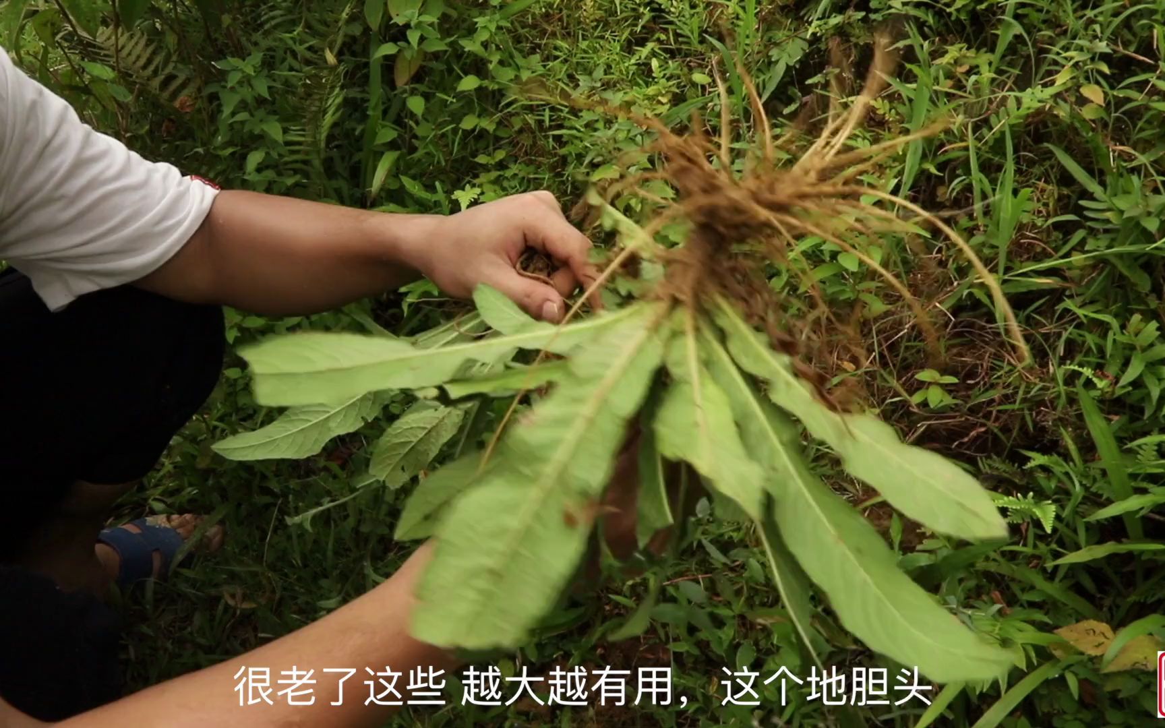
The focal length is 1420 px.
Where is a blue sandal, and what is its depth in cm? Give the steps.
Location: (142, 550)
Edges: (99, 542), (192, 555)
Apparent span = sqrt((192 - 99)**2 + (555 - 542)**2) = 94 px
Physical span ~ 8.7 cm
Depth = focal length * physical span / apparent span = 1420 * 8.7 / 94 = 131.4 cm
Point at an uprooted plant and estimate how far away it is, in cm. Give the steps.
Location: (679, 409)
Edges: (265, 403), (1017, 345)
Apparent span = sqrt((1017 - 265)**2 + (403 - 345)**2) = 754 px
Physical span ~ 42.5 cm
Depth = focal length * physical span / apparent span = 1420 * 42.5 / 754 = 80.0 cm
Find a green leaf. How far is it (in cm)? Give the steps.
Location: (393, 358)
Edges: (257, 375), (641, 316)
Apparent span = sqrt((641 - 257)**2 + (375 - 316)**2) = 389 px
Physical span ~ 21.8 cm
Depth = focal length * physical span / apparent span = 1420 * 21.8 / 389 = 79.6 cm
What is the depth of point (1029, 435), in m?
1.196
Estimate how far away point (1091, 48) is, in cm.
130.2
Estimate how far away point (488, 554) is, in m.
0.724
